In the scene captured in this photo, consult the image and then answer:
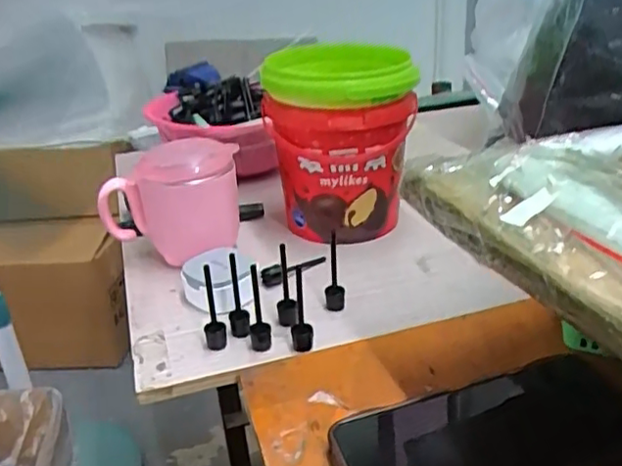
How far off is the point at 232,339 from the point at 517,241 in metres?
0.24

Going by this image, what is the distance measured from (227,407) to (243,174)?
0.60 m

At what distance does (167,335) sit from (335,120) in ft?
0.68

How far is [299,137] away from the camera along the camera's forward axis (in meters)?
0.52

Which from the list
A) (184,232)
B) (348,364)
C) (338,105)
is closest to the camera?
(348,364)

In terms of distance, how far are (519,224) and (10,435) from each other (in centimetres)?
76.1

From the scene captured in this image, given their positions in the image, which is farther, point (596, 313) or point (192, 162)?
point (192, 162)

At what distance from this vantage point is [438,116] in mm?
936

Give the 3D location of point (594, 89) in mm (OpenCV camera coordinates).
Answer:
(194, -99, 425)

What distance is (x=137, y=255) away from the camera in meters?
0.57

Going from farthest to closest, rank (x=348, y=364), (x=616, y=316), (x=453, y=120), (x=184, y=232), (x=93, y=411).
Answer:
(x=93, y=411)
(x=453, y=120)
(x=184, y=232)
(x=348, y=364)
(x=616, y=316)

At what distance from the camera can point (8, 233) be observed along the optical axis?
1557mm

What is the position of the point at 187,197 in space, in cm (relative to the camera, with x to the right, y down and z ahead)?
(-10.0, -2.9, 51.8)

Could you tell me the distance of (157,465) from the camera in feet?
4.23

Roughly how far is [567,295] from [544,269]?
0.02m

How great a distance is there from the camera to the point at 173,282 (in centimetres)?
51.9

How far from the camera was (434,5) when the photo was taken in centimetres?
174.0

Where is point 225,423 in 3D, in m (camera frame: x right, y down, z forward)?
(-0.157, 0.352, 1.178)

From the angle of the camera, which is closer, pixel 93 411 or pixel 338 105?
pixel 338 105

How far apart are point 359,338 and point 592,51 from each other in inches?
9.77

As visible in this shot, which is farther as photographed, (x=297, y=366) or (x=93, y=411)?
(x=93, y=411)

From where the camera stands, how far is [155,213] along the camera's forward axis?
1.827 ft

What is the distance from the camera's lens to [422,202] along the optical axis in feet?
1.13
